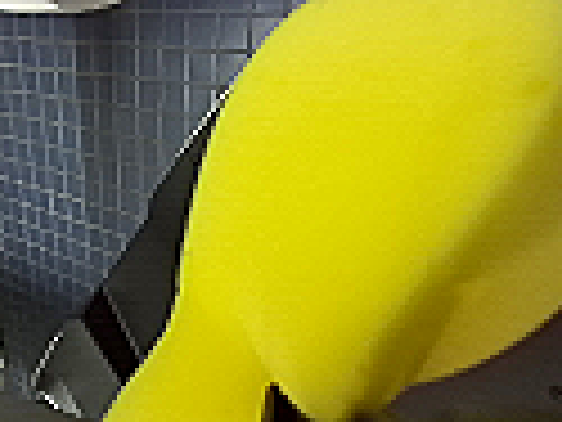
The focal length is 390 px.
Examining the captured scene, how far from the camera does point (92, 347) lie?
1.474 ft

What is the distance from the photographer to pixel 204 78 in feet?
1.97

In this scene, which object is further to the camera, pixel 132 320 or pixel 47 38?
pixel 47 38

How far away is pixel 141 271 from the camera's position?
440mm

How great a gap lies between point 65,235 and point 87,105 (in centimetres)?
30.6

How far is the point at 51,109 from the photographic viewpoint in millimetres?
740

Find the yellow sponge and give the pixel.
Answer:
(393,204)

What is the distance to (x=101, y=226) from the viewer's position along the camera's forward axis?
77.4 cm

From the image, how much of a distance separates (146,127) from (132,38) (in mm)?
146

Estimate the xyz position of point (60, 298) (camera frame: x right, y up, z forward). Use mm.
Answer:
(-534, -213, 900)

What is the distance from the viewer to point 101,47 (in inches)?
25.78

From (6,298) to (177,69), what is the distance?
853mm

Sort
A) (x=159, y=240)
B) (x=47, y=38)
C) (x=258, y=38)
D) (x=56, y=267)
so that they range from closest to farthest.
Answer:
(x=159, y=240)
(x=258, y=38)
(x=47, y=38)
(x=56, y=267)

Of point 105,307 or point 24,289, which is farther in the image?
point 24,289

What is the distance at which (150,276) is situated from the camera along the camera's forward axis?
43.2cm

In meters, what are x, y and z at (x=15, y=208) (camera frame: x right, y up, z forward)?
(-0.630, 0.006, 0.872)

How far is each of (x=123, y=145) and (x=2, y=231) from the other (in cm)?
50.4

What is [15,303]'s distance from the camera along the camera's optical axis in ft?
3.26
